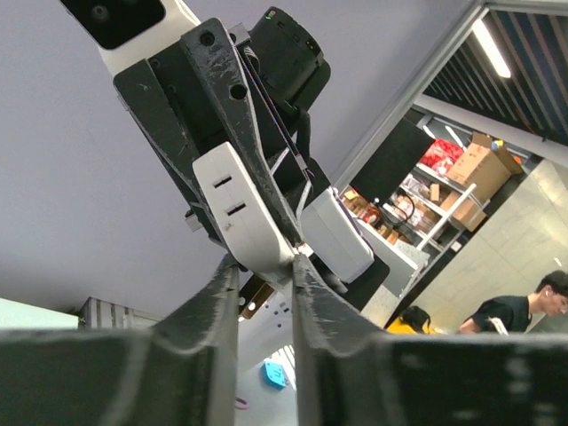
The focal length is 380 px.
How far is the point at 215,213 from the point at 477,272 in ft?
15.573

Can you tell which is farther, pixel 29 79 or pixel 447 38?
pixel 447 38

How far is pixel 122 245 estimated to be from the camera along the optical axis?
70.3 cm

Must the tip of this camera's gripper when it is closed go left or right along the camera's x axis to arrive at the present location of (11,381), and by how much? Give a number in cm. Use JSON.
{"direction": "left", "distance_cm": 1.7}

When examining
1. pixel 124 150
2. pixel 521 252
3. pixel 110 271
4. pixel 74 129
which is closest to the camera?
pixel 74 129

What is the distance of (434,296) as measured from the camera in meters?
4.366

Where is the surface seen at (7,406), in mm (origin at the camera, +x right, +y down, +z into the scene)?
(-22, 15, 29)

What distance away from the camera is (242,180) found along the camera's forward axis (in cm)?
13.8

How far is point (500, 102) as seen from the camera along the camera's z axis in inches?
155.22

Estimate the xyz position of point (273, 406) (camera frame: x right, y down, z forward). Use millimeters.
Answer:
(-22, 421, 825)

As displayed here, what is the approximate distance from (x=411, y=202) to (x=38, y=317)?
4.022m

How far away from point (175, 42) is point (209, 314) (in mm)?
177

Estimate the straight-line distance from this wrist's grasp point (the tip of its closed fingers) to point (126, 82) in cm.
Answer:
12.1

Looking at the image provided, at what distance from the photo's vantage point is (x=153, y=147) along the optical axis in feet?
0.635

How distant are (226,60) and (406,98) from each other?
2.260 feet

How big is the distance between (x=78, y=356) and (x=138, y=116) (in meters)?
0.178

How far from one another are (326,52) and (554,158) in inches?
164.53

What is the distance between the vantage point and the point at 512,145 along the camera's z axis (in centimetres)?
408.3

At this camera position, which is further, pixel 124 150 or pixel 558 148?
pixel 558 148

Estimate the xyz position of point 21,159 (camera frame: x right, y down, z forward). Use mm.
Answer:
(-396, -81, 561)

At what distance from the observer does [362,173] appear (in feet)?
3.078

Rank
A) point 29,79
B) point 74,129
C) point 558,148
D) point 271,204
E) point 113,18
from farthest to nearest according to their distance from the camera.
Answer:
point 558,148 > point 74,129 > point 29,79 > point 113,18 > point 271,204

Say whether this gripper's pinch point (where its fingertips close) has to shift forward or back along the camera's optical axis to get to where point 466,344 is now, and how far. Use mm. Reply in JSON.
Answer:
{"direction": "back", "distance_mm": 116}

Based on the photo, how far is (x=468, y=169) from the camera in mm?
3931

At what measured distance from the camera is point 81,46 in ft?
1.723

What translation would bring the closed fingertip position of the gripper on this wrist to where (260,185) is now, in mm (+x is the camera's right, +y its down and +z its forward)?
(-4, -31, 8)

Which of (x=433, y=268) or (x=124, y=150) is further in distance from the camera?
(x=433, y=268)
